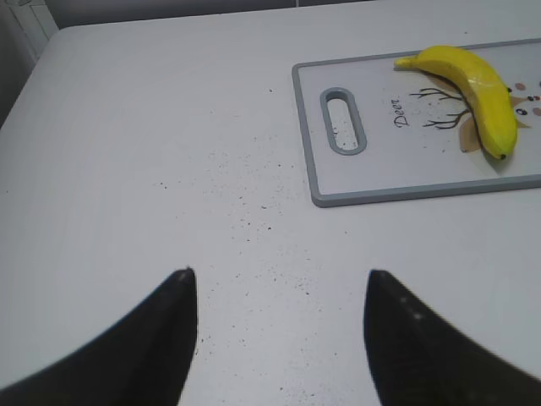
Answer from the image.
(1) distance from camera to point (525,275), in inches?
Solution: 13.7 inches.
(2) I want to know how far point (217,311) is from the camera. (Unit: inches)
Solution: 13.6 inches.
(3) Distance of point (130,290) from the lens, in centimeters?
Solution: 36.3 centimeters.
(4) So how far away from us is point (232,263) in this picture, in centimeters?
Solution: 37.3 centimeters.
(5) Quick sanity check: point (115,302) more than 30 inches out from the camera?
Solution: No.
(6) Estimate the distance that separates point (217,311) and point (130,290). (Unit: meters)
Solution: 0.081 meters.
